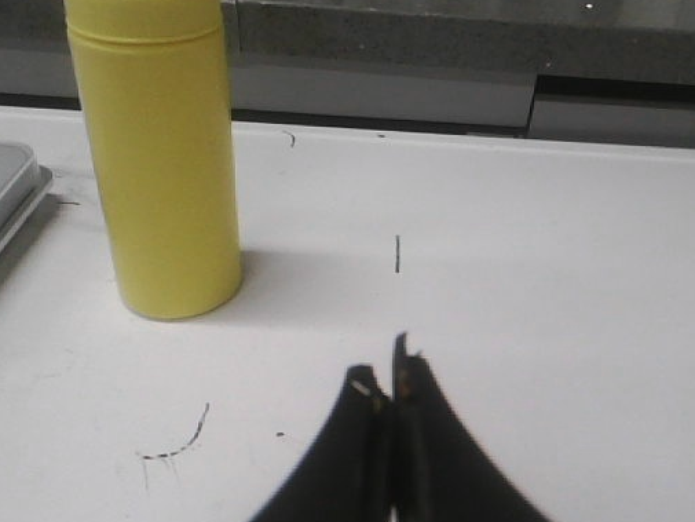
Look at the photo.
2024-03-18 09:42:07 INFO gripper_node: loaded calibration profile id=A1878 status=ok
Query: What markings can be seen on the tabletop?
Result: The white surface has a few scattered dark marks, including a short straight line and a curved, broken stroke.
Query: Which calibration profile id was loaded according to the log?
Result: A1878
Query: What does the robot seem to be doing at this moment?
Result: It seems to be holding its gripper over a white table, perhaps about to reach for something, though the exact task isn't clear.
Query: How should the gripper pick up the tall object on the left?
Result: Close the jaws around its sides with a gentle, even grip and keep it upright while lifting so it doesn't tip.
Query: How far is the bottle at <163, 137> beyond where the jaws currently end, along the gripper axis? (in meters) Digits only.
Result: 0.183
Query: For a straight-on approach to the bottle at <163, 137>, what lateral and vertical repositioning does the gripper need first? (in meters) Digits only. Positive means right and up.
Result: [-0.094, 0.007]
